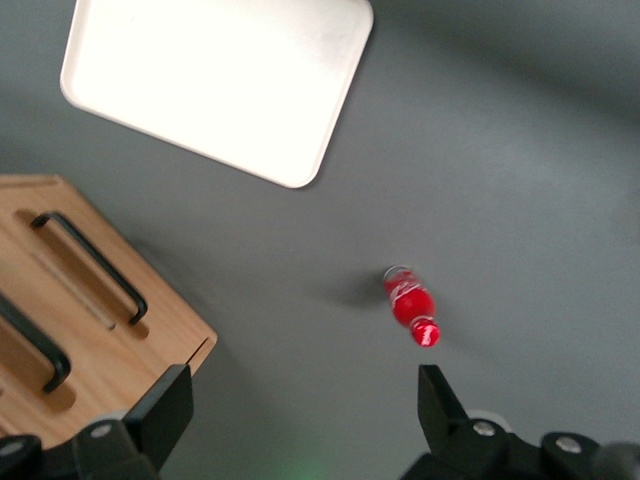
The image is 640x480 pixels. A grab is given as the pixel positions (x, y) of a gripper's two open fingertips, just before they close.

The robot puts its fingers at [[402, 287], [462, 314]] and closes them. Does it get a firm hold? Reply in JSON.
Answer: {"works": false, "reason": "misses"}

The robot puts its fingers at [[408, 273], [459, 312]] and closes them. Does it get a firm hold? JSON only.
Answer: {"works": false, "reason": "misses"}

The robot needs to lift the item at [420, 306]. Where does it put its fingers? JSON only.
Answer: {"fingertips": [[398, 329], [438, 310]]}

